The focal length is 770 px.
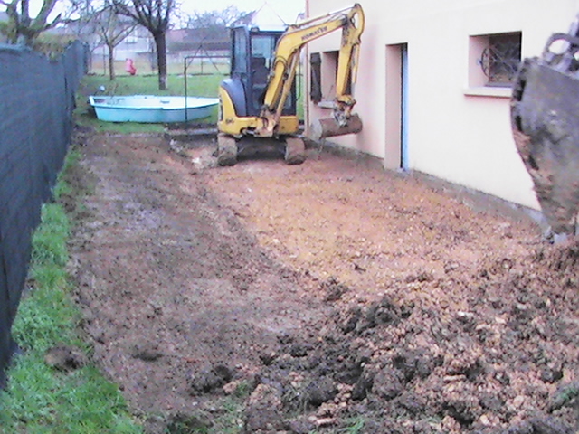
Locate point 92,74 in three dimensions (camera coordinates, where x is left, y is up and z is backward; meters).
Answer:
(9.90, 7.17, -38.72)

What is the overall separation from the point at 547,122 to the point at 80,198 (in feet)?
24.0

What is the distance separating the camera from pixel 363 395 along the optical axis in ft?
16.1

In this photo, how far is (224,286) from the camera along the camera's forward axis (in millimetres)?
7684

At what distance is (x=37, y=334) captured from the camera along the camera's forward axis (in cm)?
557

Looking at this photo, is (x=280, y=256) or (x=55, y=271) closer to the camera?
(x=55, y=271)

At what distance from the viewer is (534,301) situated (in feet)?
19.2

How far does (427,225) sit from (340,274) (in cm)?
235

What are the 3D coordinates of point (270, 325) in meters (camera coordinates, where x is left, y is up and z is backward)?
(0.17, -0.94, -6.62)

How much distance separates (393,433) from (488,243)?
16.8 ft

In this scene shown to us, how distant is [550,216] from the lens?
5.39 meters

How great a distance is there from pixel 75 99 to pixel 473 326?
1951 centimetres

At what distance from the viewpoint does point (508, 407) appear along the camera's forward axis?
4273 mm

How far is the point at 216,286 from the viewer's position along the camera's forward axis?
25.2 ft

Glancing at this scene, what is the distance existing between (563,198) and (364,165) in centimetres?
964

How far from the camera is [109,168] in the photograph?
13.9 meters

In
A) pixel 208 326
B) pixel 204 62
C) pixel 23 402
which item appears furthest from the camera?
pixel 204 62

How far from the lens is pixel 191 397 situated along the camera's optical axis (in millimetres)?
5234

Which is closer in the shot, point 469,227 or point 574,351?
point 574,351

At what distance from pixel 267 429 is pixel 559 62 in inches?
134

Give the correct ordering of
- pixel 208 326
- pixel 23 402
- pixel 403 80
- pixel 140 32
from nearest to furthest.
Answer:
pixel 23 402, pixel 208 326, pixel 403 80, pixel 140 32

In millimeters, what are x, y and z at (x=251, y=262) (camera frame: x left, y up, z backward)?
(417, -507, -8539)

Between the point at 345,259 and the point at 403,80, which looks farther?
the point at 403,80
